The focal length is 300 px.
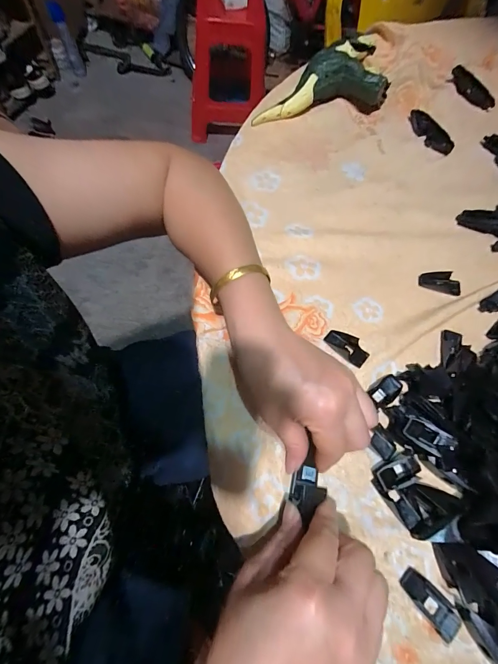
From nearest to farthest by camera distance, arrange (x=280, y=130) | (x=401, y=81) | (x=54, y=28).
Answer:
(x=280, y=130)
(x=401, y=81)
(x=54, y=28)

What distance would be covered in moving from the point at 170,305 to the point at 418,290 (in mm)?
953

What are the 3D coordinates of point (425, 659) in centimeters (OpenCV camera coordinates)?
(11.7, 21.8, 20.2)

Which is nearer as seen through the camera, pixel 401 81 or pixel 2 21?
pixel 401 81

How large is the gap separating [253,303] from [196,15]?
63.39 inches

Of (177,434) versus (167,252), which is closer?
(177,434)

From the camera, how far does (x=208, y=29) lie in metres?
1.219

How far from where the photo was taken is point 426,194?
0.380m

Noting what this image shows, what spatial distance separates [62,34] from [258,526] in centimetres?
198.7

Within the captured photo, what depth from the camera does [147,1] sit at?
134.0 centimetres

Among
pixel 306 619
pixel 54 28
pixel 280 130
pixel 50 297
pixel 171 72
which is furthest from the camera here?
pixel 171 72

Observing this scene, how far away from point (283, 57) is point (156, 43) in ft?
2.378

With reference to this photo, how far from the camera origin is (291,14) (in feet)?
5.303

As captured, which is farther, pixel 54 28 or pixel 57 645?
pixel 54 28

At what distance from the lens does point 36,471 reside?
249 millimetres

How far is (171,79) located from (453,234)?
171.2cm

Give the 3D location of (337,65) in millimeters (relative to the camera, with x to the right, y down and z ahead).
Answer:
(121, -363, 414)

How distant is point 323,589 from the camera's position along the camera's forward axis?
15.3 centimetres

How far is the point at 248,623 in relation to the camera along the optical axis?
0.502 ft

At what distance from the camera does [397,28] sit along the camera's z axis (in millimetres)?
530

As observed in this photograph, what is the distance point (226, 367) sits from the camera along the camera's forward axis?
275 mm

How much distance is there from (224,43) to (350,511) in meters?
1.620

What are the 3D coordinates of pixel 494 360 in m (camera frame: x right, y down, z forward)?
(0.226, 0.026, 0.279)
